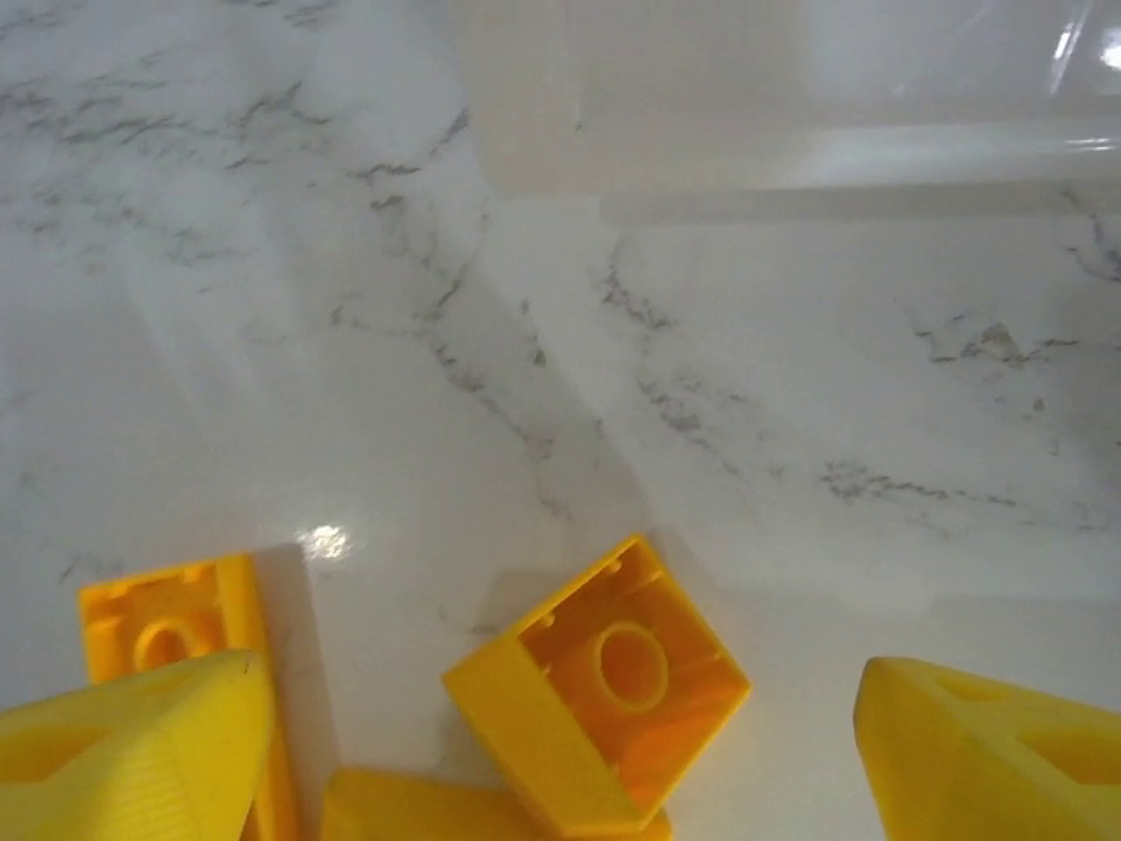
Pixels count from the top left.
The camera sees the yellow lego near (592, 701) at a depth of 10.1 cm.
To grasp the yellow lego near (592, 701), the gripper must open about 3.9 cm.
